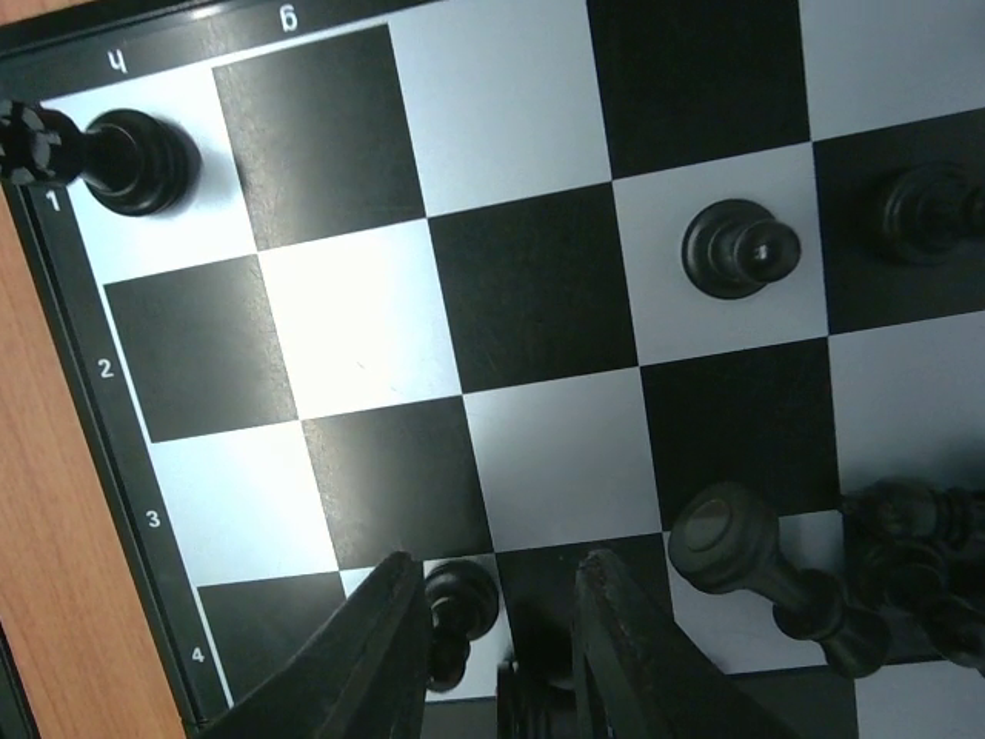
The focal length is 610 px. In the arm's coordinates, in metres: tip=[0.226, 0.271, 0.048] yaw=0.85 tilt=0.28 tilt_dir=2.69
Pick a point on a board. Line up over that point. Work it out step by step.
Board: at (416, 327)
Spot straight below the gripper: (508, 530)
Error right in the image ≈ -0.017 m
Error up in the image ≈ 0.039 m
Image right, in the arm's axes = (cos(yaw), sin(yaw)) = (cos(0.85), sin(0.85)) = (0.660, 0.751)
Image up, in the arm's axes = (-sin(yaw), cos(yaw)) = (-0.751, 0.660)
Move = error right * image right + error up * image up = -0.017 * (0.660, 0.751) + 0.039 * (-0.751, 0.660) = (-0.041, 0.013) m
Goal = tip + move = (0.226, 0.271) + (-0.041, 0.013) = (0.185, 0.284) m
Length of the move = sqrt((-0.041)^2 + 0.013^2) = 0.043 m
Already lined up (within 0.02 m)? 0.043 >= 0.02, so no
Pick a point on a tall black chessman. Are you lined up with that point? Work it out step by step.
Tall black chessman: at (139, 165)
Spot straight below the gripper: (508, 530)
Error right in the image ≈ -0.060 m
Error up in the image ≈ 0.066 m
Image right, in the arm's axes = (cos(yaw), sin(yaw)) = (cos(0.85), sin(0.85)) = (0.660, 0.751)
Image up, in the arm's axes = (-sin(yaw), cos(yaw)) = (-0.751, 0.660)
Move = error right * image right + error up * image up = -0.060 * (0.660, 0.751) + 0.066 * (-0.751, 0.660) = (-0.089, -0.001) m
Goal = tip + move = (0.226, 0.271) + (-0.089, -0.001) = (0.137, 0.270) m
Length of the move = sqrt((-0.089)^2 + (-0.001)^2) = 0.089 m
Lined up (within 0.02 m)? 0.089 >= 0.02, so no
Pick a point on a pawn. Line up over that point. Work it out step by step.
Pawn: at (741, 250)
Spot straight below the gripper: (508, 530)
Error right in the image ≈ 0.032 m
Error up in the image ≈ 0.052 m
Image right, in the arm's axes = (cos(yaw), sin(yaw)) = (cos(0.85), sin(0.85)) = (0.660, 0.751)
Image up, in the arm's axes = (-sin(yaw), cos(yaw)) = (-0.751, 0.660)
Move = error right * image right + error up * image up = 0.032 * (0.660, 0.751) + 0.052 * (-0.751, 0.660) = (-0.018, 0.058) m
Goal = tip + move = (0.226, 0.271) + (-0.018, 0.058) = (0.208, 0.329) m
Length of the move = sqrt((-0.018)^2 + 0.058^2) = 0.061 m
Already lined up (within 0.02 m)? 0.061 >= 0.02, so no
